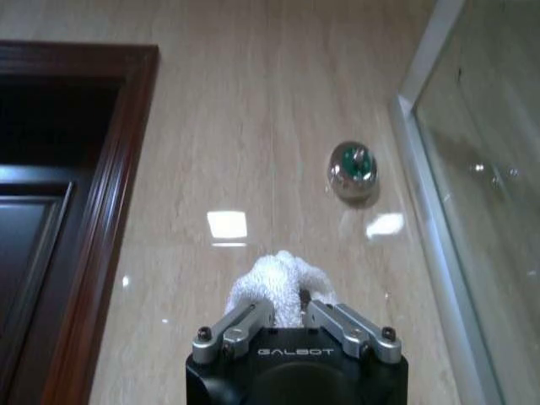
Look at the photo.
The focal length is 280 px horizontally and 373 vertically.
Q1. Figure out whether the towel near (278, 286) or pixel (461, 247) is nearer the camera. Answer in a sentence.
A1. Looking at pixel (461, 247) and the towel near (278, 286), what sits nearer the lens is the towel near (278, 286).

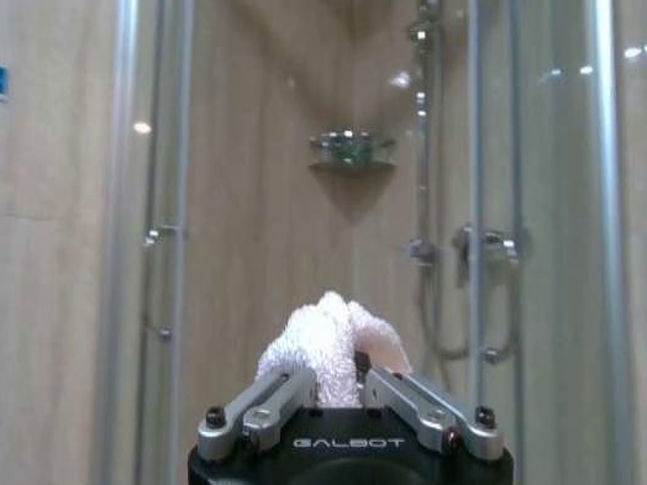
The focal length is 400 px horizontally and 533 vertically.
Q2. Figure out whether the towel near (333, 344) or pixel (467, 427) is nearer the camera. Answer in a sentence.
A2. Looking at pixel (467, 427) and the towel near (333, 344), what sits nearer the lens is pixel (467, 427).

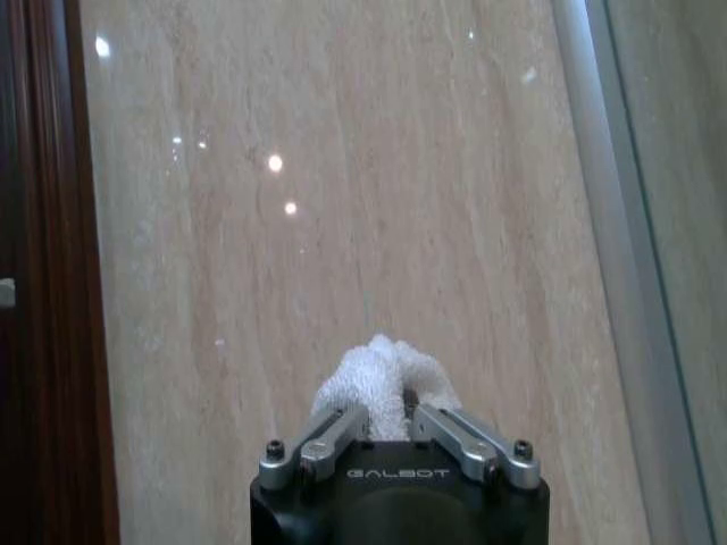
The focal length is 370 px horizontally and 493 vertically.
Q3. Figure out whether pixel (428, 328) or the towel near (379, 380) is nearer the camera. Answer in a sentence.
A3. Looking at the towel near (379, 380) and pixel (428, 328), what sits nearer the lens is the towel near (379, 380).

